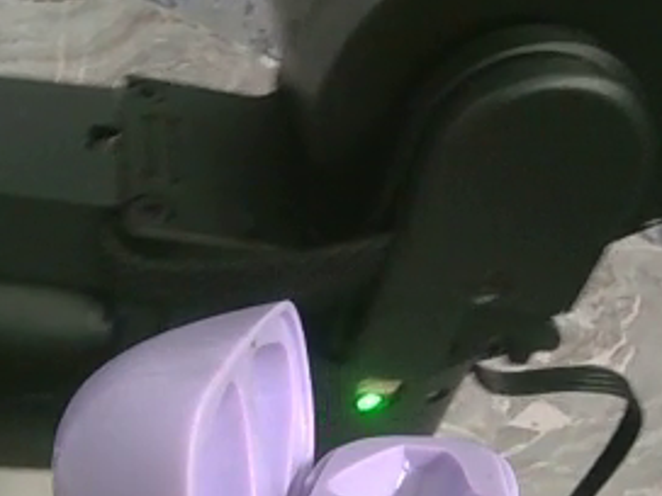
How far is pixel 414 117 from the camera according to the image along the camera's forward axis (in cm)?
12.0

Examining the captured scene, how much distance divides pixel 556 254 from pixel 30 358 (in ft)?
0.26

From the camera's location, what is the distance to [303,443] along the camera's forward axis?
8.4cm

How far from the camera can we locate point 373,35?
0.381ft

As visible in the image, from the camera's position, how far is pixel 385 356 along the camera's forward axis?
0.457ft

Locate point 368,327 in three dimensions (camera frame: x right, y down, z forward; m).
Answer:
(0.005, 0.011, 0.134)

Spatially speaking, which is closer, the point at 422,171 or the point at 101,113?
the point at 422,171

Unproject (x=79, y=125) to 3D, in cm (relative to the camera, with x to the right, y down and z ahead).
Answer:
(-3.8, -1.8, 14.6)

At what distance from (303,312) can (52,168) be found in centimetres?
4.2

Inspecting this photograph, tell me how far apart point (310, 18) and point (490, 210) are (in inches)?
1.33

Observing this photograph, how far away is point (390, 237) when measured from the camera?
0.415 feet

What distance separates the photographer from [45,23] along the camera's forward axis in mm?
687

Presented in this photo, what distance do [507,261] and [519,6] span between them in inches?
1.36

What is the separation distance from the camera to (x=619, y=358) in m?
0.54

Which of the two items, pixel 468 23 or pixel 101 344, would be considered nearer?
pixel 468 23

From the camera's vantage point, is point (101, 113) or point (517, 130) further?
point (101, 113)

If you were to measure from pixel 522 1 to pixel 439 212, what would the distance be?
28 mm

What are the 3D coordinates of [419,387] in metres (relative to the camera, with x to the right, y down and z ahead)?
(0.014, 0.022, 0.147)

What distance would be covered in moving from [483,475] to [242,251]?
0.06 metres

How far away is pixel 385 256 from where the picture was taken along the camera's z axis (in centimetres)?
12.8

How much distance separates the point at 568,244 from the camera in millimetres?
132
